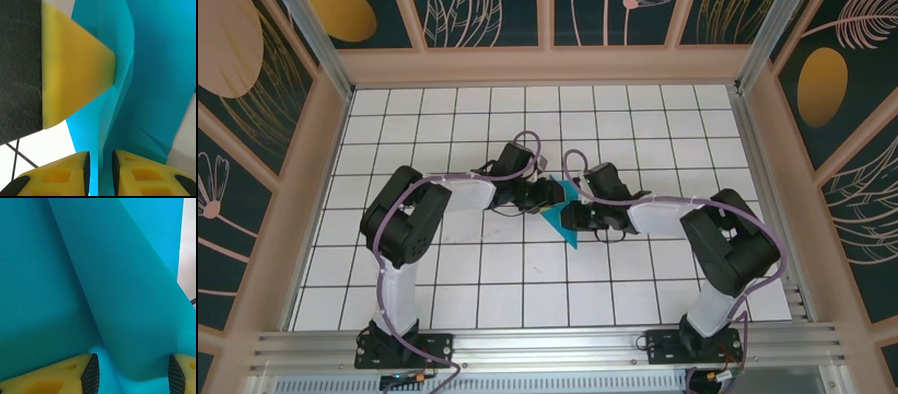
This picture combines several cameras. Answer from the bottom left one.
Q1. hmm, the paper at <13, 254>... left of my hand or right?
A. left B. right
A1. A

